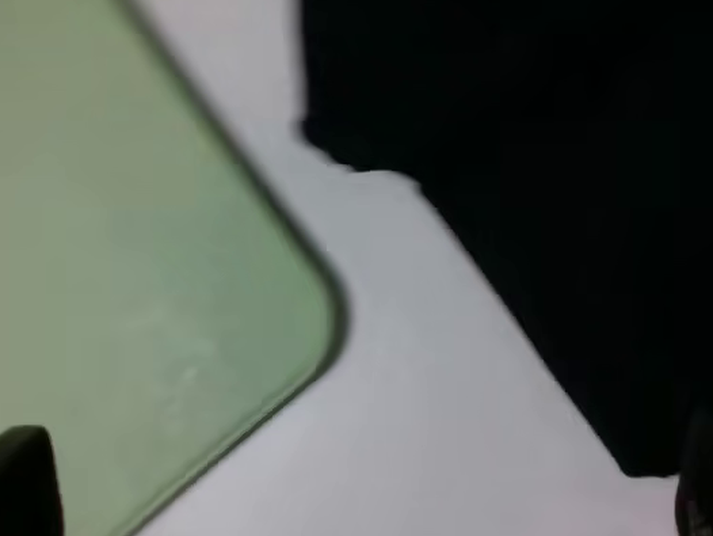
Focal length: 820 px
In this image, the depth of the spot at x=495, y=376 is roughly 369 mm.
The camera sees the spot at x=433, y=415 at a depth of 373 mm.
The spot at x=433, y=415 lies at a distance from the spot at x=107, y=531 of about 168 mm.
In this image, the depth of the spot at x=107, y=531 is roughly 397 mm.
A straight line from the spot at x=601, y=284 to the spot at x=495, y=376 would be 60 mm long.
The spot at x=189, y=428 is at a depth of 392 mm.
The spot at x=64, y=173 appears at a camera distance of 415 mm.
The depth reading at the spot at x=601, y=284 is 362 mm.
